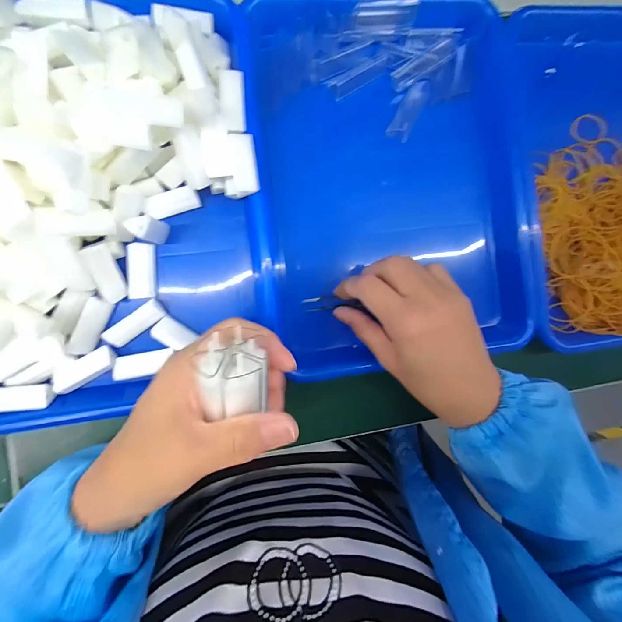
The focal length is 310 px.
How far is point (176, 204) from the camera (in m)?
0.26
